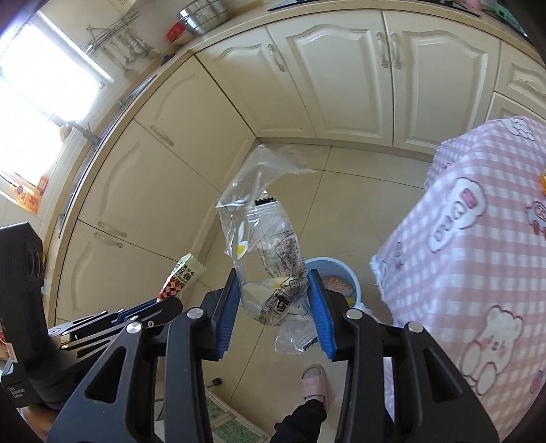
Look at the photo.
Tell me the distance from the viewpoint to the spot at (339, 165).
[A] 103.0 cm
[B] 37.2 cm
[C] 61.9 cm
A
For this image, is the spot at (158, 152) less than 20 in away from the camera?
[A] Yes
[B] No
B
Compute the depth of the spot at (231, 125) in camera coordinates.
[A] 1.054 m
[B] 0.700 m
A
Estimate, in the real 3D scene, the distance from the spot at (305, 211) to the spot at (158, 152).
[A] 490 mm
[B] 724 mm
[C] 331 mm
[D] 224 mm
B
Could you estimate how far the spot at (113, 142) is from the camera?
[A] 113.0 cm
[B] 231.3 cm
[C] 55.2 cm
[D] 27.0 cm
C
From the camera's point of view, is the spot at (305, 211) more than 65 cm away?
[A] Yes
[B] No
A
